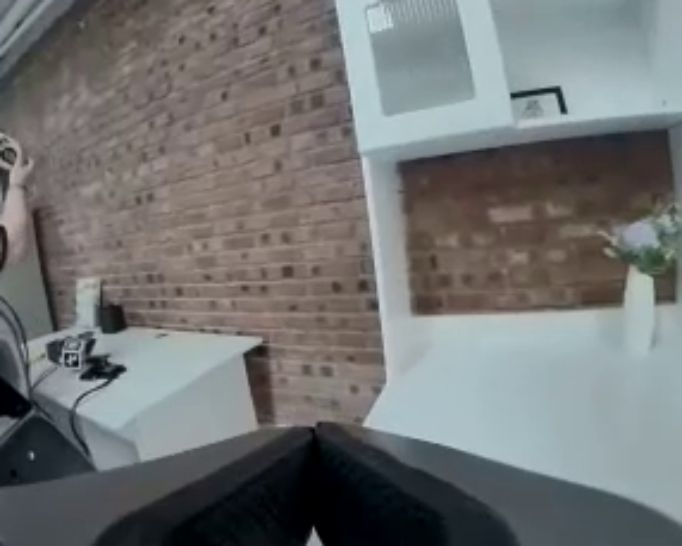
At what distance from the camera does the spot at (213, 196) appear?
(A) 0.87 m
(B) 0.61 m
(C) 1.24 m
(C) 1.24 m
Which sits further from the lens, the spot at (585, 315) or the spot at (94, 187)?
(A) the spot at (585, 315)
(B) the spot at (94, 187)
(B) the spot at (94, 187)
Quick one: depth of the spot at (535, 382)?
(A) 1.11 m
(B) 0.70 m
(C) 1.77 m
(B) 0.70 m
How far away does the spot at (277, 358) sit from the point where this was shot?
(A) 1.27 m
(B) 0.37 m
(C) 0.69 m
(A) 1.27 m
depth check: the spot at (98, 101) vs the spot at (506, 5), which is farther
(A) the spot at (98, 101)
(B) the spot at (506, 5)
(A) the spot at (98, 101)
